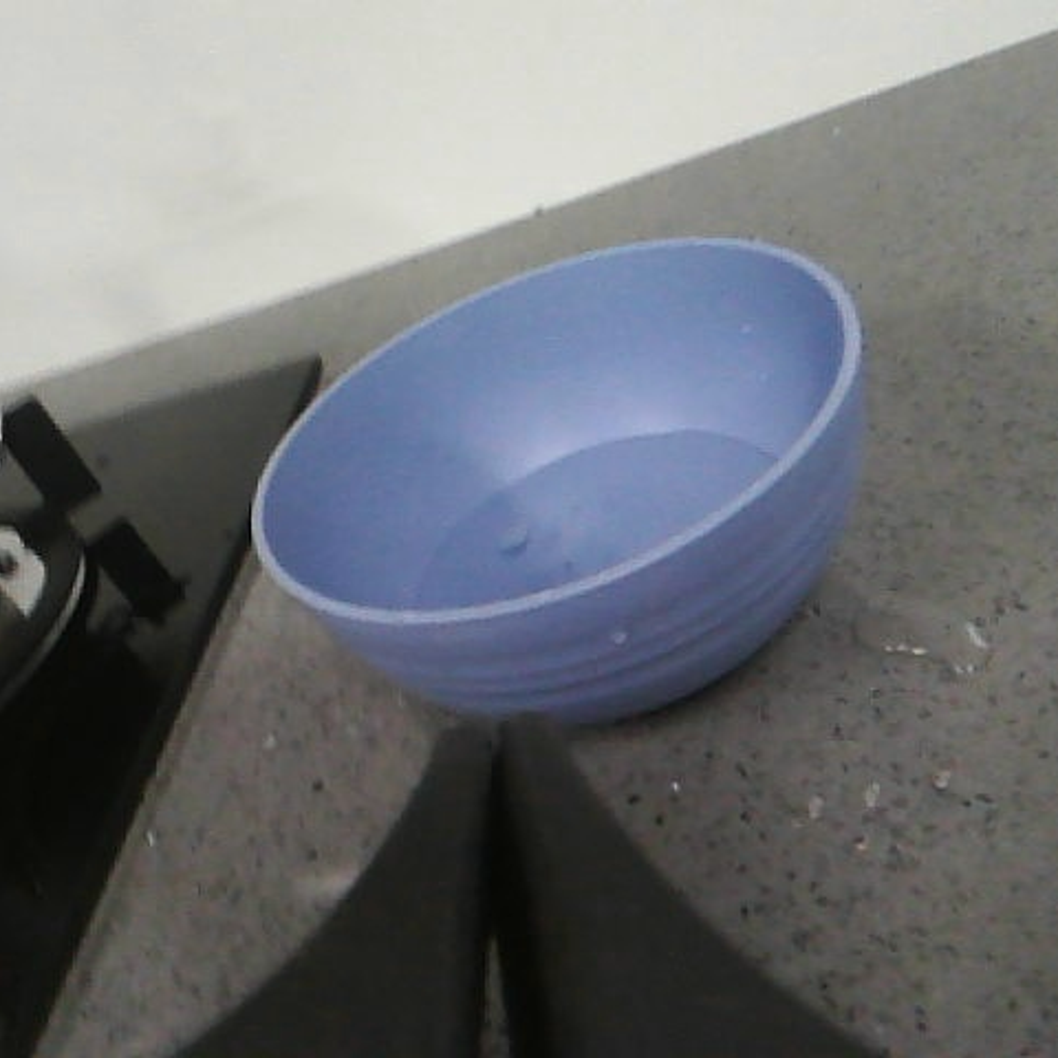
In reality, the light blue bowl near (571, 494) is 12.2 centimetres wide.
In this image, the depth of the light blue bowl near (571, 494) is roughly 32.6 centimetres.
